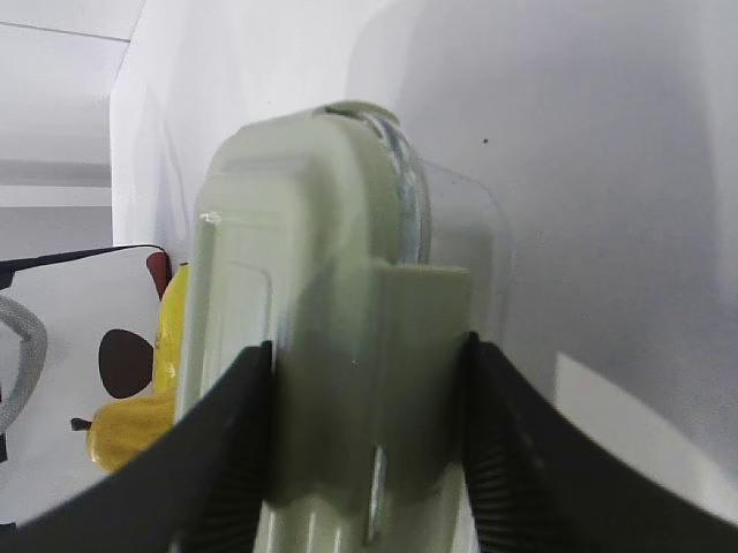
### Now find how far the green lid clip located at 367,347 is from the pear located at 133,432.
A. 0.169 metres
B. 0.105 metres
A

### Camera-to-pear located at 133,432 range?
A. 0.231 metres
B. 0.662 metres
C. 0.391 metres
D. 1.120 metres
A

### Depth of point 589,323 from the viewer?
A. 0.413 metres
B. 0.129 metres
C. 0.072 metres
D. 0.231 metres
B

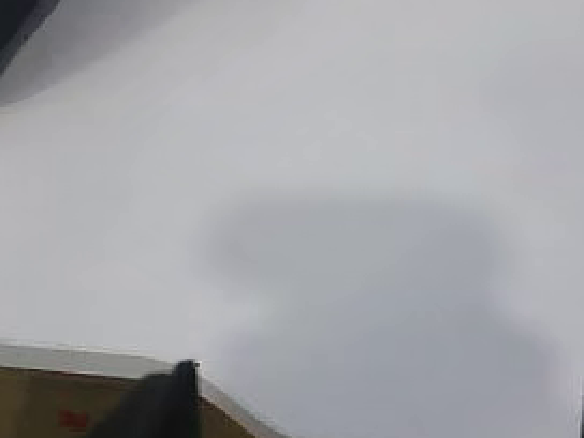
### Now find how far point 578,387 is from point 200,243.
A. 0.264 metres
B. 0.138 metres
B

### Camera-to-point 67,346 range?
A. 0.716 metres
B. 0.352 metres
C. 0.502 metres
B

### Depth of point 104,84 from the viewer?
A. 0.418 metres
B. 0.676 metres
A

